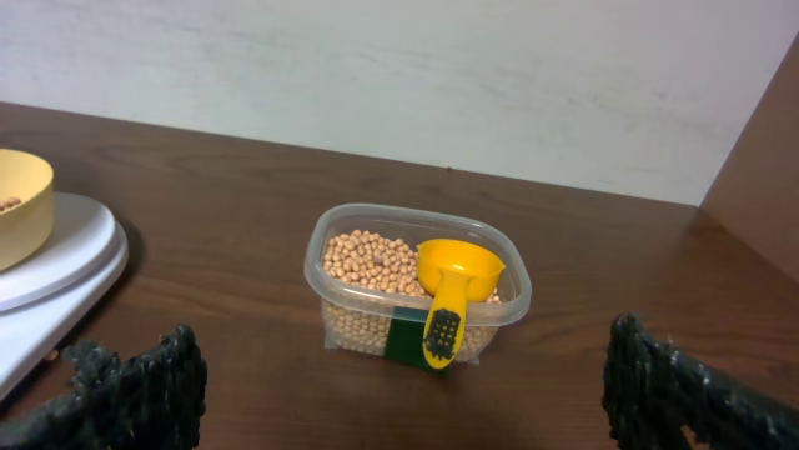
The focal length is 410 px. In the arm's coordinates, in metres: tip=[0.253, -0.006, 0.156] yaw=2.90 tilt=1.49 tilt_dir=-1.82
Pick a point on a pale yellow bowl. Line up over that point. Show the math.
Pale yellow bowl: pixel (26, 170)
Going straight down, the gripper lands: below the image
Offset right in the image ≈ -0.270 m
Offset up in the image ≈ 0.213 m
Image right, in the arm's axes = (cos(yaw), sin(yaw)) = (cos(2.90), sin(2.90)) = (-0.971, 0.239)
Image up, in the arm's axes = (-sin(yaw), cos(yaw)) = (-0.239, -0.971)
Move = offset right × image right + offset up × image up = -0.270 × (-0.971, 0.239) + 0.213 × (-0.239, -0.971) = (0.211, -0.271) m
Goal = tip + move = (0.253, -0.006) + (0.211, -0.271) = (0.464, -0.277) m
Distance to move = √(0.211² + (-0.271)²) = 0.343 m
Already lined up (within 0.02 m)? 0.343 ≥ 0.02, so no
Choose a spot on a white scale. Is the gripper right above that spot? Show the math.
White scale: pixel (56, 283)
Going straight down, the gripper lands: below the image
Offset right in the image ≈ -0.209 m
Offset up in the image ≈ 0.143 m
Image right, in the arm's axes = (cos(yaw), sin(yaw)) = (cos(2.90), sin(2.90)) = (-0.971, 0.239)
Image up, in the arm's axes = (-sin(yaw), cos(yaw)) = (-0.239, -0.971)
Move = offset right × image right + offset up × image up = -0.209 × (-0.971, 0.239) + 0.143 × (-0.239, -0.971) = (0.169, -0.189) m
Goal = tip + move = (0.253, -0.006) + (0.169, -0.189) = (0.422, -0.195) m
Distance to move = √(0.169² + (-0.189)²) = 0.254 m
Lined up (within 0.02 m)? 0.254 ≥ 0.02, so no
